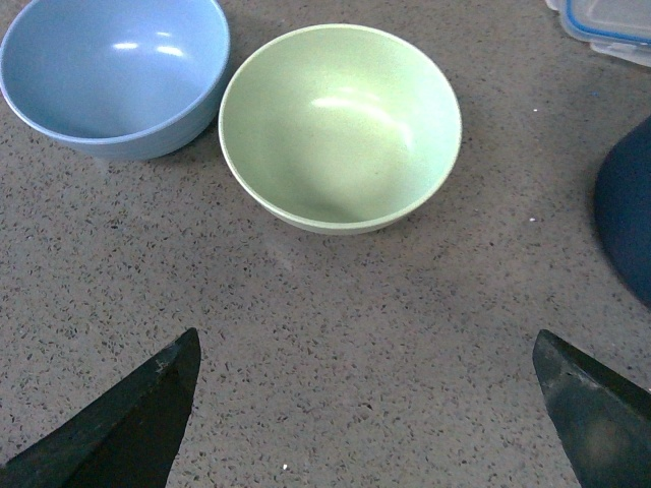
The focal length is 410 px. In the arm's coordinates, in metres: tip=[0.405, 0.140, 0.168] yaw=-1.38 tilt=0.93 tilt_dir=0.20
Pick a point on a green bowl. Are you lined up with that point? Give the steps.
Green bowl: at (340, 117)
Spot straight below the gripper: (341, 387)
Error right in the image ~ 0.000 m
Error up in the image ~ 0.177 m
Image right, in the arm's axes = (cos(yaw), sin(yaw)) = (cos(-1.38), sin(-1.38)) = (0.190, -0.982)
Image up, in the arm's axes = (-sin(yaw), cos(yaw)) = (0.982, 0.190)
Move = error right * image right + error up * image up = 0.000 * (0.190, -0.982) + 0.177 * (0.982, 0.190) = (0.174, 0.034) m
Target = tip + move = (0.405, 0.140) + (0.174, 0.034) = (0.579, 0.174) m
Length of the move = sqrt(0.174**2 + 0.034**2) = 0.177 m
Lined up (within 0.02 m)? 0.177 >= 0.02, so no
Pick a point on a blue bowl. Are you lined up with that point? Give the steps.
Blue bowl: at (118, 78)
Spot straight below the gripper: (341, 387)
Error right in the image ~ -0.160 m
Error up in the image ~ 0.206 m
Image right, in the arm's axes = (cos(yaw), sin(yaw)) = (cos(-1.38), sin(-1.38)) = (0.190, -0.982)
Image up, in the arm's axes = (-sin(yaw), cos(yaw)) = (0.982, 0.190)
Move = error right * image right + error up * image up = -0.160 * (0.190, -0.982) + 0.206 * (0.982, 0.190) = (0.172, 0.196) m
Target = tip + move = (0.405, 0.140) + (0.172, 0.196) = (0.577, 0.336) m
Length of the move = sqrt(0.172**2 + 0.196**2) = 0.261 m
Lined up (within 0.02 m)? 0.261 >= 0.02, so no
